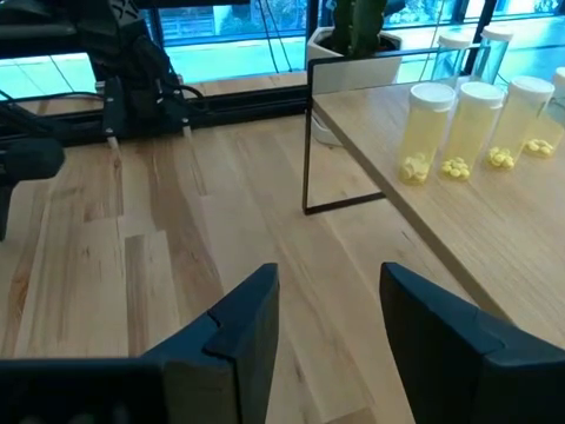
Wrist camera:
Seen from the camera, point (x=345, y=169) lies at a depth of 529 mm.
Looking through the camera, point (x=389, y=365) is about 312 mm away.
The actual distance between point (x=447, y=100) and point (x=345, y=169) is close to 310 mm.
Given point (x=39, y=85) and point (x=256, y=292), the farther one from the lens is point (x=39, y=85).
